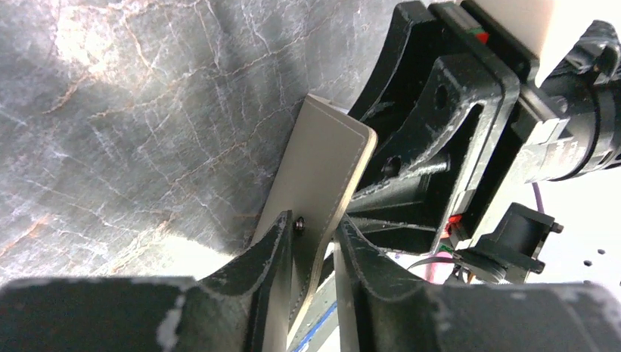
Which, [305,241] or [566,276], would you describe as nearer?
[305,241]

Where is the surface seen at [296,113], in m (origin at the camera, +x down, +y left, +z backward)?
(-0.034, 0.008, -0.181)

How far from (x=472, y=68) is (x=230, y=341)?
0.099 metres

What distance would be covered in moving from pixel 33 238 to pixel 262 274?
0.275 ft

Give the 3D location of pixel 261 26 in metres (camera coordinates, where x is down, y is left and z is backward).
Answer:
(-0.064, 0.021, -0.140)

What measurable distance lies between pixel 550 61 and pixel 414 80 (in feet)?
0.163

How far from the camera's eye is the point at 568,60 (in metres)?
0.129

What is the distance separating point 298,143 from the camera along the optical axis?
167 millimetres

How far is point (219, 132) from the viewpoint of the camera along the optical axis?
5.78 inches

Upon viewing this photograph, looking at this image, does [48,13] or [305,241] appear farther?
[305,241]

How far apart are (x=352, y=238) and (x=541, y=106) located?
0.070m

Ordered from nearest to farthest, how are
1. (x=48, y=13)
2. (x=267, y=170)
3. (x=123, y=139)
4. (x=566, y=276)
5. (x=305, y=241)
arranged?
(x=48, y=13)
(x=123, y=139)
(x=305, y=241)
(x=267, y=170)
(x=566, y=276)

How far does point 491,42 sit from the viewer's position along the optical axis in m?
0.114

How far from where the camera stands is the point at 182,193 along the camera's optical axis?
0.477ft

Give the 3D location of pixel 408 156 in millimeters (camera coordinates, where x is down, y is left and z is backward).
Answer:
(-7, -37, -123)

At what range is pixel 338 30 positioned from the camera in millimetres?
178

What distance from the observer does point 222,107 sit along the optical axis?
0.468 ft

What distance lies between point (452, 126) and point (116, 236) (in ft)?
0.428

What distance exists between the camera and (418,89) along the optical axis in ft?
0.481

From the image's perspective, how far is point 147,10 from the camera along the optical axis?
0.106 metres

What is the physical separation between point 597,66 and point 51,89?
193 millimetres

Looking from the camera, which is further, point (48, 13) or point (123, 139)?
point (123, 139)

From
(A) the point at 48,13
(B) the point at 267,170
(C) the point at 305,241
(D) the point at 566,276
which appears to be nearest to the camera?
(A) the point at 48,13
